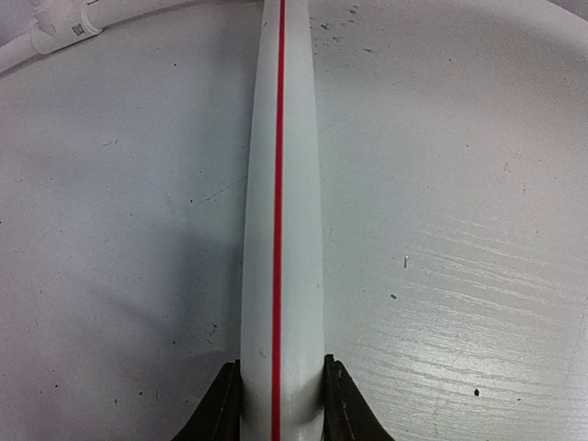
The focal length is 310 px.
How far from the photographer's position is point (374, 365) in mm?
93

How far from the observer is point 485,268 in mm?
100

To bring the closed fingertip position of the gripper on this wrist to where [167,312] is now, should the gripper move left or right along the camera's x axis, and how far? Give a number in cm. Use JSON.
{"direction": "left", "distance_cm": 4.5}

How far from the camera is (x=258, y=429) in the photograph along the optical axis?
0.246 feet

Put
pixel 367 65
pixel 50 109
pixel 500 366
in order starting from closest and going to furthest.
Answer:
pixel 500 366, pixel 367 65, pixel 50 109

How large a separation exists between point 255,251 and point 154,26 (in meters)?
0.18

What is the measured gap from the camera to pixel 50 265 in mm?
121

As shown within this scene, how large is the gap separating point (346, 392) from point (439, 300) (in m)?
0.05

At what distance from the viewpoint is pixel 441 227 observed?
0.353 ft

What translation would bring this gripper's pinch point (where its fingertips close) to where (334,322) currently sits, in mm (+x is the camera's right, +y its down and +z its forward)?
(16, -16, 7)

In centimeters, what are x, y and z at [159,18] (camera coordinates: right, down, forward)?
(-9.2, -14.2, 18.3)

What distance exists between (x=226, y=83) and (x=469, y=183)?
0.12 metres

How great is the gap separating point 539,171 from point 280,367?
0.14m

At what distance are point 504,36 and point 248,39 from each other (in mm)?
165

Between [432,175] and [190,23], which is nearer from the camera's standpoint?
[432,175]

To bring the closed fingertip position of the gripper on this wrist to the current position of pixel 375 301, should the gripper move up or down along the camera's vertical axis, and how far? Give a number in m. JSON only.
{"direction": "up", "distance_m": 0.022}

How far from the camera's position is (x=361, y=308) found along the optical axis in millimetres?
101

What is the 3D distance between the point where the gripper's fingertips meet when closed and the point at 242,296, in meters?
0.03

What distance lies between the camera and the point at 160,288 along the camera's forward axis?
4.40 inches

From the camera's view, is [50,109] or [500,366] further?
[50,109]

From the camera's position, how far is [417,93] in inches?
5.21

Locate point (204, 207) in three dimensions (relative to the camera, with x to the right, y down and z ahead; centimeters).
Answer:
(-3.3, -0.3, 12.2)

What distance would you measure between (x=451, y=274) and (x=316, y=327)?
0.05 metres

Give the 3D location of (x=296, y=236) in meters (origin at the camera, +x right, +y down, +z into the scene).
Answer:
(0.003, 0.007, 0.099)

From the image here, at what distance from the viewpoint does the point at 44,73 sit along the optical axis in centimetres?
18.4

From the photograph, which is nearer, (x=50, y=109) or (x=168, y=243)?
(x=168, y=243)

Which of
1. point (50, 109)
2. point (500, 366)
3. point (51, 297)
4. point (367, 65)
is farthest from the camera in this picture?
point (50, 109)
